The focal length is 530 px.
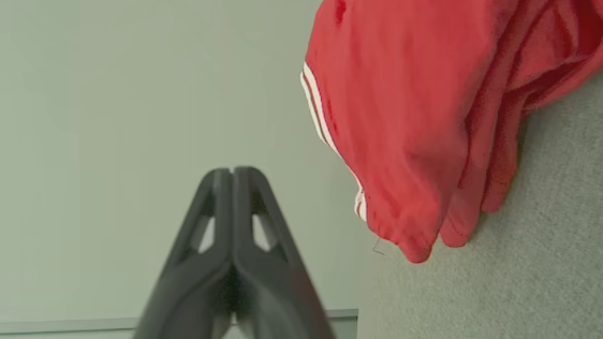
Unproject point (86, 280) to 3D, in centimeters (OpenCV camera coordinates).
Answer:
(-35.5, 18.6, 84.4)

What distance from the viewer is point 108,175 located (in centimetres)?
76.2

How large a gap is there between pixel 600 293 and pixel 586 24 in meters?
0.09

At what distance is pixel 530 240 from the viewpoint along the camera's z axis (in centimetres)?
22.2

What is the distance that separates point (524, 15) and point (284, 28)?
1.845 ft

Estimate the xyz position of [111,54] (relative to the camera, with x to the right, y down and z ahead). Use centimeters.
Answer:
(-25.6, -15.5, 67.9)

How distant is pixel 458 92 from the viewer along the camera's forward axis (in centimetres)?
18.9

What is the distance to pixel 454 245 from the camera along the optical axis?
269 mm

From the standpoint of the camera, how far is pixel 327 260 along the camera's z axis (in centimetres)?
90.4

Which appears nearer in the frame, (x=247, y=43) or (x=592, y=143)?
(x=592, y=143)

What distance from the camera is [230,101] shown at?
74.1 centimetres

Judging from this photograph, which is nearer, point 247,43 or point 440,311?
point 440,311

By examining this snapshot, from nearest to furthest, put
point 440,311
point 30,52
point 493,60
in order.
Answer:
point 493,60 < point 440,311 < point 30,52

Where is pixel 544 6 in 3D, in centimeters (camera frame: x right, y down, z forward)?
(7.2, -4.9, 16.9)

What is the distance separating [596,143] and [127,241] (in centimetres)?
74.7

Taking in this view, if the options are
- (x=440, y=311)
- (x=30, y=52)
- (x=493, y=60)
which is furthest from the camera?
(x=30, y=52)

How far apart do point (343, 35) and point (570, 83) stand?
9.7cm

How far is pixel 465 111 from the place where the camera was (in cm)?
19.6

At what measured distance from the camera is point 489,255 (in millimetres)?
250

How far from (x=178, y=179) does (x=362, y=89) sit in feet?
1.91

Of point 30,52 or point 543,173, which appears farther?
point 30,52

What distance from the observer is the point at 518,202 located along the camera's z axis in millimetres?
230
